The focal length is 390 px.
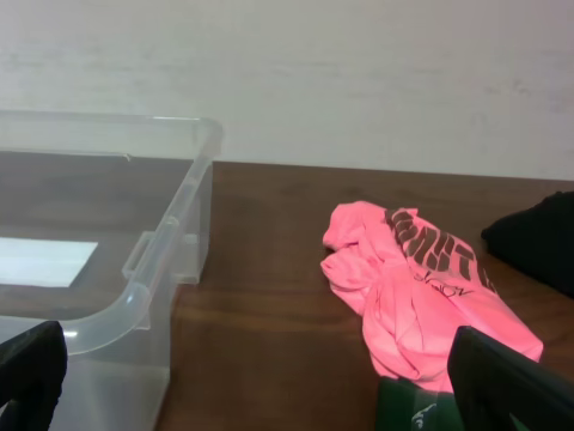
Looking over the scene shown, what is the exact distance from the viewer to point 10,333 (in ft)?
0.451

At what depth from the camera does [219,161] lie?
0.616 m

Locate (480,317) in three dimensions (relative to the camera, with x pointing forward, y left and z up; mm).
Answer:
(289, -138, -73)

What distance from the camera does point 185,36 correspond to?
52.7cm

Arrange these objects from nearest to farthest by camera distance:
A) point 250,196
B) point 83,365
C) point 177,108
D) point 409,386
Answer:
1. point 83,365
2. point 409,386
3. point 250,196
4. point 177,108

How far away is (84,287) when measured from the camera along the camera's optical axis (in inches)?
13.17

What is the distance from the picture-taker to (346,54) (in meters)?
0.538

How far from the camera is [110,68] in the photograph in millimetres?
549

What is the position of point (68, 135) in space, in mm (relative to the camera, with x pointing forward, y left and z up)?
(366, 216, 79)

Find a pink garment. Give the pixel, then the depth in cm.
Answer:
(416, 287), 31.7 cm

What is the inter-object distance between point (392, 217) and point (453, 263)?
71 millimetres

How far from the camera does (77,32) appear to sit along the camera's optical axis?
20.63 inches

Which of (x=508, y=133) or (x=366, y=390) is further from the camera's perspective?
(x=508, y=133)

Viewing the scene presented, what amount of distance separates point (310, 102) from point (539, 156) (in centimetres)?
35.6

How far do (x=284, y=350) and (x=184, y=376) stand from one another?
7.8 cm

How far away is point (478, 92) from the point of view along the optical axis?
0.564 metres

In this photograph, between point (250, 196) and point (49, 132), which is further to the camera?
point (250, 196)

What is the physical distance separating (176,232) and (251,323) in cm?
15.3
